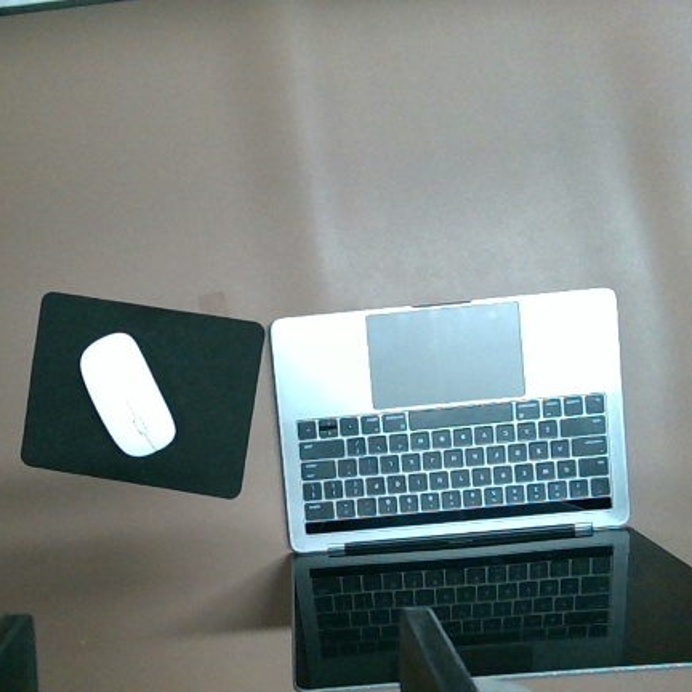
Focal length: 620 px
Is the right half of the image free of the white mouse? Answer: yes
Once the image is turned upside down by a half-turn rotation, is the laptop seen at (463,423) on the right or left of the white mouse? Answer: left
